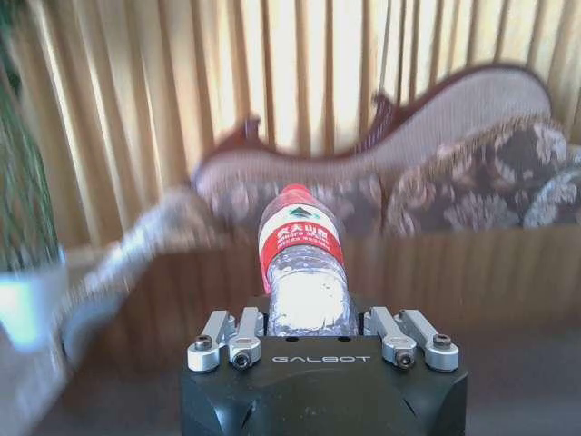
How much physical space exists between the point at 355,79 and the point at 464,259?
5.814ft

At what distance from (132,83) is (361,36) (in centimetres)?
126.7

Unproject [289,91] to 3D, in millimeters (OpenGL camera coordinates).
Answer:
(-15, 732, -1990)

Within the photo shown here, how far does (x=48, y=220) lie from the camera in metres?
1.53

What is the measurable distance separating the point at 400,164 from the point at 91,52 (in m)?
1.68

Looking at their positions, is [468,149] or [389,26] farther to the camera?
[389,26]

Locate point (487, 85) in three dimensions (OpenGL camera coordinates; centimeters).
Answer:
(84.5, 58.9, -152.8)

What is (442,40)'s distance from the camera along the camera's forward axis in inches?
79.41

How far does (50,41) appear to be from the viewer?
1.82 metres

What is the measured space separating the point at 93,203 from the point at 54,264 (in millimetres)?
630

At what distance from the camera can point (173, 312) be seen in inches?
13.96

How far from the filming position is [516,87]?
1.53 metres

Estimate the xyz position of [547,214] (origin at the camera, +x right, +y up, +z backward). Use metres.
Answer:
(0.882, 0.027, -1.220)

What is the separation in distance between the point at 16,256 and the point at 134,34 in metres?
1.23

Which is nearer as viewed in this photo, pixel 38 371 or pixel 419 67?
pixel 38 371

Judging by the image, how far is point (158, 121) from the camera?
2033 mm

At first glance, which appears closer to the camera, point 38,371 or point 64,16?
point 38,371

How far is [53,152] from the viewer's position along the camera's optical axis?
2.00m

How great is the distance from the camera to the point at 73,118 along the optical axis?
6.408 ft

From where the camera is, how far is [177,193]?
60.45 inches

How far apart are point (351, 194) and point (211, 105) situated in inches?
42.45
